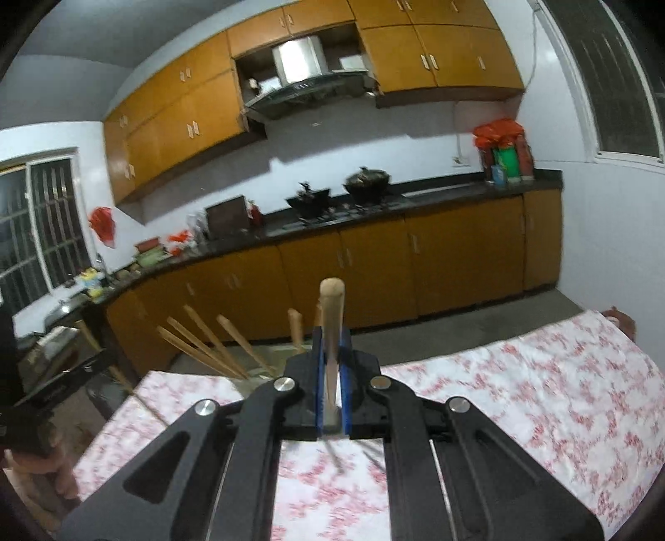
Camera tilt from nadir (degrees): 71°
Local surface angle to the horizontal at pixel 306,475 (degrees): 0°
